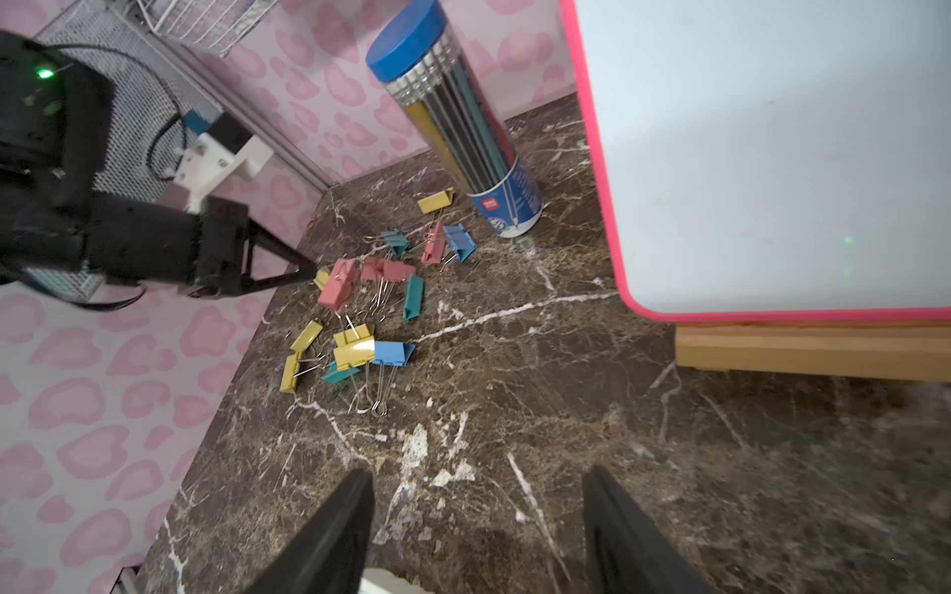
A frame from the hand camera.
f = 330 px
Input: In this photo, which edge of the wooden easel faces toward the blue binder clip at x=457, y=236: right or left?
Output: left
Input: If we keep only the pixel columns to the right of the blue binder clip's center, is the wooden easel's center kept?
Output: yes
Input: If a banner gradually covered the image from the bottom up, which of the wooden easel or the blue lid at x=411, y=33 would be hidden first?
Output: the wooden easel
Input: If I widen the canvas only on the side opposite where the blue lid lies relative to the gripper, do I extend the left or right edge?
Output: right
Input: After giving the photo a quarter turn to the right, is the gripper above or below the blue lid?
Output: below
